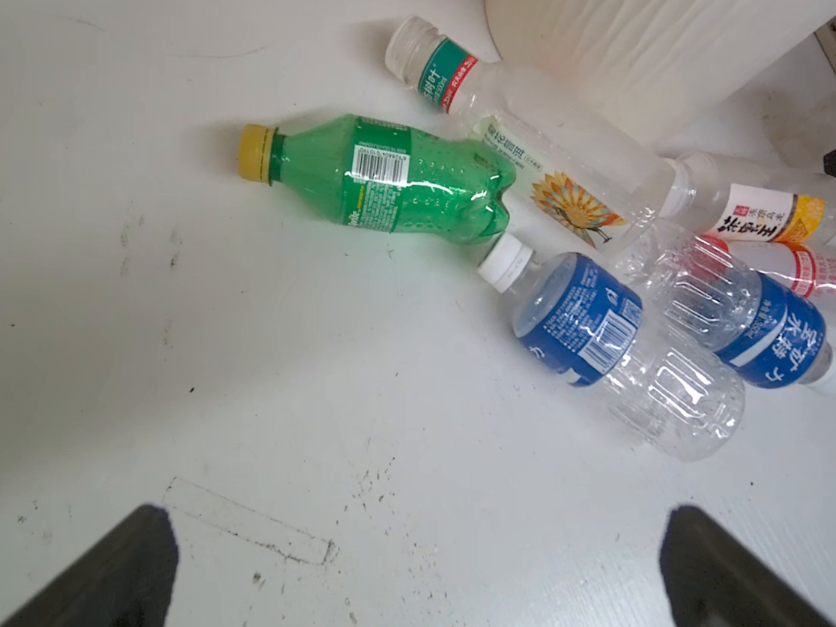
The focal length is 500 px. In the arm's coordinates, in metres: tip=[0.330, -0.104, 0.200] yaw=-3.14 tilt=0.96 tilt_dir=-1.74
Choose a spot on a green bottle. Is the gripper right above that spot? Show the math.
Green bottle: at (374, 173)
Where the gripper would land: (325, 532)
Offset right in the picture: about 0.007 m
Offset up in the picture: about 0.163 m
Picture right, in the arm's axes = (cos(yaw), sin(yaw)) = (cos(-3.14), sin(-3.14)) = (-1.000, -0.002)
Picture up, in the arm's axes = (-sin(yaw), cos(yaw)) = (0.002, -1.000)
Move = offset right * picture right + offset up * picture up = 0.007 * (-1.000, -0.002) + 0.163 * (0.002, -1.000) = (-0.007, -0.163) m
Goal = tip + move = (0.330, -0.104) + (-0.007, -0.163) = (0.323, -0.267) m
Distance to move = sqrt((-0.007)^2 + (-0.163)^2) = 0.163 m
Lined up (within 0.02 m)? 0.163 >= 0.02, so no
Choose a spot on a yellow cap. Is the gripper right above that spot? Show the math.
Yellow cap: at (254, 154)
Where the gripper would land: (325, 532)
Offset right in the picture: about -0.058 m
Offset up in the picture: about 0.173 m
Picture right, in the arm's axes = (cos(yaw), sin(yaw)) = (cos(-3.14), sin(-3.14)) = (-1.000, -0.002)
Picture up, in the arm's axes = (-sin(yaw), cos(yaw)) = (0.002, -1.000)
Move = offset right * picture right + offset up * picture up = -0.058 * (-1.000, -0.002) + 0.173 * (0.002, -1.000) = (0.058, -0.173) m
Goal = tip + move = (0.330, -0.104) + (0.058, -0.173) = (0.388, -0.277) m
Distance to move = sqrt(0.058^2 + (-0.173)^2) = 0.182 m
Lined up (within 0.02 m)? 0.182 >= 0.02, so no
